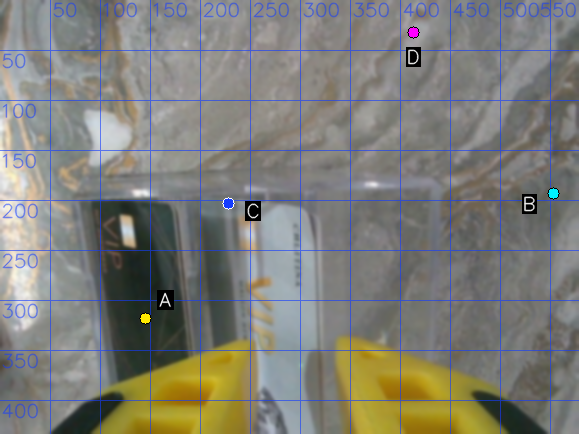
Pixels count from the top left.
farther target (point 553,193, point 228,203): Point 553,193.
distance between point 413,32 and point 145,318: 6 inches.
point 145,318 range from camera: 5 inches.
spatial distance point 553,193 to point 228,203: 6 inches.
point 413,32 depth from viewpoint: 6 inches.
